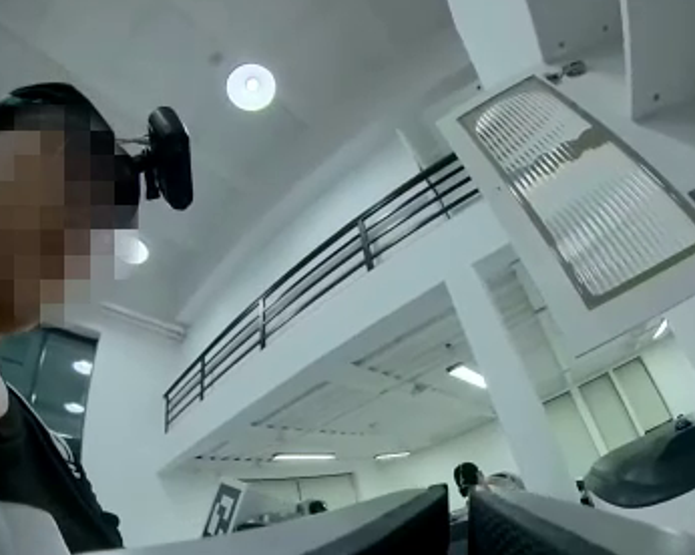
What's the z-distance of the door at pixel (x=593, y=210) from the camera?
0.35 meters

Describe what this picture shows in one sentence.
A tilted, upward view of a bright white indoor space shows a person with a blurred face and a device on their head at the left, a railed upper level in the middle, and a framed panel of ribbed glass at the upper right.

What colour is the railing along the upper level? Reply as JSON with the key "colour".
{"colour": "black"}

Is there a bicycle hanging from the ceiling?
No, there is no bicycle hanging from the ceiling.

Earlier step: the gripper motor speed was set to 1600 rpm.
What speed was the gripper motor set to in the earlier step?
The gripper motor was set to 1600 rpm.

